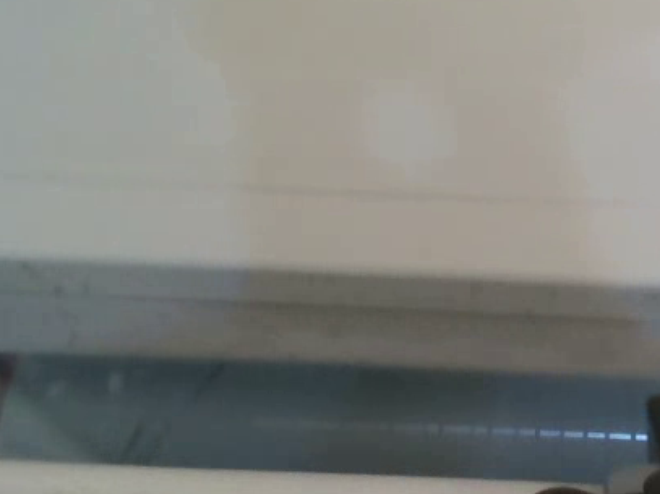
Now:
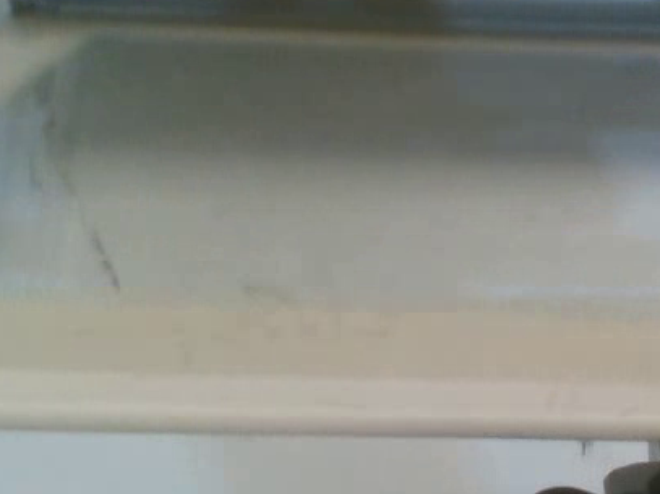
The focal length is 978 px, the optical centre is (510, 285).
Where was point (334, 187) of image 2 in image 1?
out of view
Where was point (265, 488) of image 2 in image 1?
out of view
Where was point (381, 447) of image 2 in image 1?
out of view
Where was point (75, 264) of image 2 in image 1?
out of view
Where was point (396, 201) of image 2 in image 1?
out of view
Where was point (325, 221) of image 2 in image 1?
out of view
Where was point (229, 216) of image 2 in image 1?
out of view
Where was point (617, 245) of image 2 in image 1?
out of view
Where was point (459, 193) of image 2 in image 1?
out of view
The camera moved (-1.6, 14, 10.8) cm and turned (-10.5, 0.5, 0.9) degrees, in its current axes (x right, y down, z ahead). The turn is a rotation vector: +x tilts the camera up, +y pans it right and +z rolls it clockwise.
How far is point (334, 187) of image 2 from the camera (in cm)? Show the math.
In image 1: out of view, so can't triangulate
Depth ≈ 38.3 cm
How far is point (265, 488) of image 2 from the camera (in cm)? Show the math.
In image 1: out of view, so can't triangulate
Depth ≈ 36.7 cm
